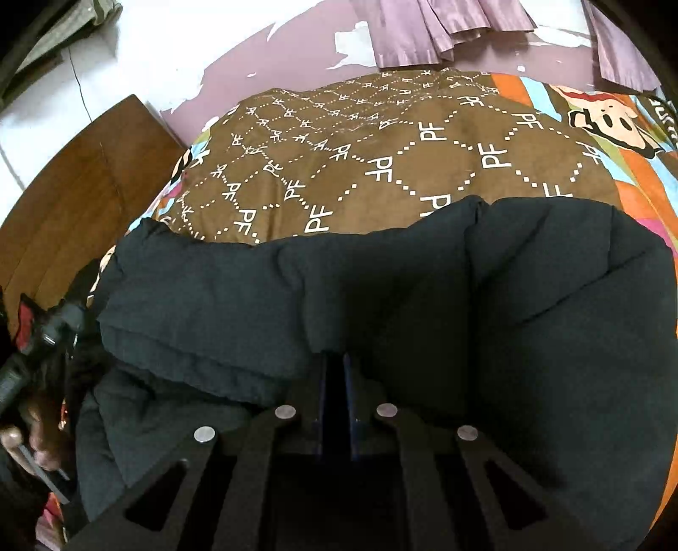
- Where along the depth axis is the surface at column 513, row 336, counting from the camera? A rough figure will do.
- Approx. 9 centimetres.
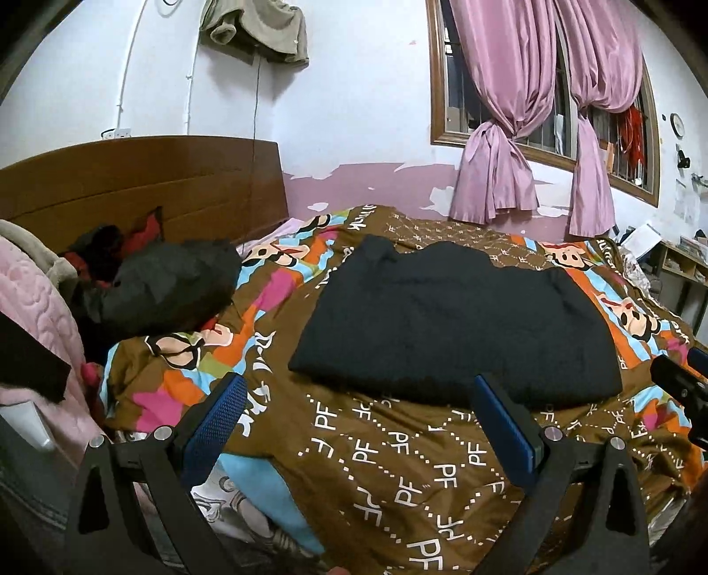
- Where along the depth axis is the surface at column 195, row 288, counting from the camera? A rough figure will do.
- Approx. 44 centimetres.
